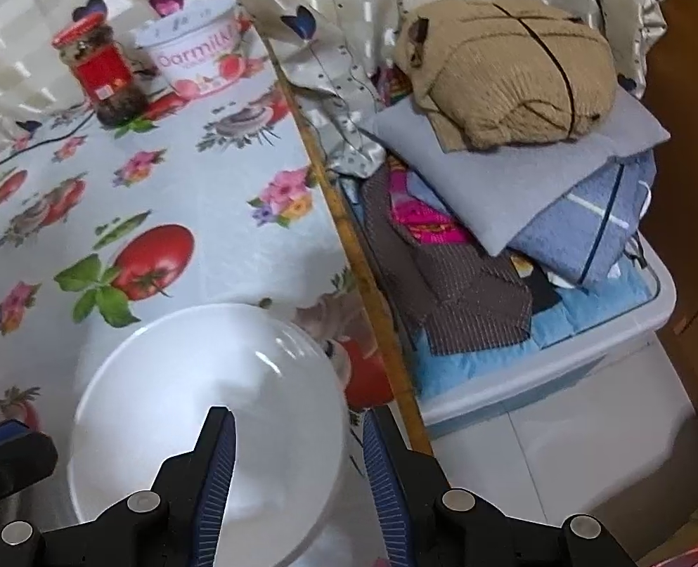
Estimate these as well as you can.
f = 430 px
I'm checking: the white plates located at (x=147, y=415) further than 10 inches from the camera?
nope
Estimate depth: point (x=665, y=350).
Its depth is about 32.3 inches.
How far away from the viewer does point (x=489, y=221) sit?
It's roughly 18.7 inches from the lens.
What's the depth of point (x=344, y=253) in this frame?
Somewhere near 9.2 inches.
